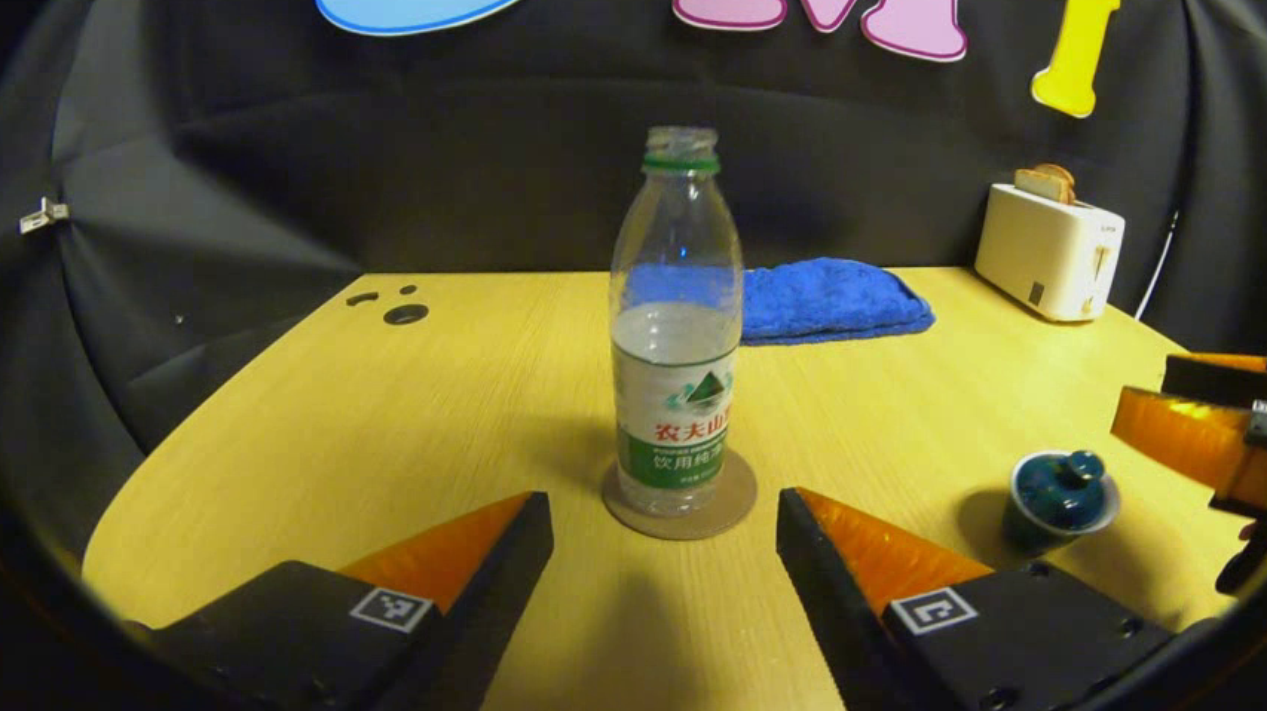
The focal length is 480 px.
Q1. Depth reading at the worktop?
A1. ~12.9 inches

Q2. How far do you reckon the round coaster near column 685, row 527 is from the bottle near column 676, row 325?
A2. ~5.6 inches

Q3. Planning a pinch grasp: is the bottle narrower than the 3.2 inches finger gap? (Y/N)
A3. Y

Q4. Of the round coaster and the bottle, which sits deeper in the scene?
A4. the round coaster

